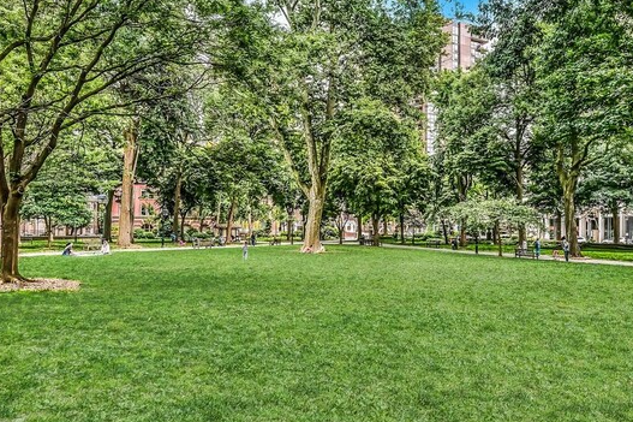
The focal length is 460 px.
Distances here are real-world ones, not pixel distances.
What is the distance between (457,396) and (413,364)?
40.7 inches

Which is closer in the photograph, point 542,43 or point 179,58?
point 179,58

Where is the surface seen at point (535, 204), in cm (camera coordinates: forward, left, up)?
(4021, -1964, 53)

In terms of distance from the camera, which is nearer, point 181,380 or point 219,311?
point 181,380

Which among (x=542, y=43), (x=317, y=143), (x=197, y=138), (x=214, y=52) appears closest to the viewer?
(x=214, y=52)

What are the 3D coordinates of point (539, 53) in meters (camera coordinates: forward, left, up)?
(20.58, -10.15, 7.13)

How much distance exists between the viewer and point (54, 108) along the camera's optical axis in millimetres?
9805

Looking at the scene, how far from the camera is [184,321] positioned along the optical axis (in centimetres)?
776

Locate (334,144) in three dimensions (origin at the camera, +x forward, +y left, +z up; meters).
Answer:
(28.19, -1.13, 4.02)

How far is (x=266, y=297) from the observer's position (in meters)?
10.4

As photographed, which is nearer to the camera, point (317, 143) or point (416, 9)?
point (416, 9)

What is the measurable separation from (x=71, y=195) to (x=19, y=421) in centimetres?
3748

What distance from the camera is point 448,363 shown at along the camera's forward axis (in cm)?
554

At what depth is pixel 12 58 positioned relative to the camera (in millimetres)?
13197

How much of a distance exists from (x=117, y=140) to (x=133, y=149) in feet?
58.9

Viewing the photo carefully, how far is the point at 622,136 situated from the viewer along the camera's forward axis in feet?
64.8

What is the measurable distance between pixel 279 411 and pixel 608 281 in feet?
45.1

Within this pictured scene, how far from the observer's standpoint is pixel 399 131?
24021mm

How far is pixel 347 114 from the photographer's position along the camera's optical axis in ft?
76.5

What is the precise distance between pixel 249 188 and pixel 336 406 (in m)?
31.1

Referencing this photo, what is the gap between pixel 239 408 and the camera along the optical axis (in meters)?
4.18

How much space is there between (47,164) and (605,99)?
1206 inches

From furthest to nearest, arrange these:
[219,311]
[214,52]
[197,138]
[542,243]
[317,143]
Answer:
[542,243] → [197,138] → [317,143] → [214,52] → [219,311]
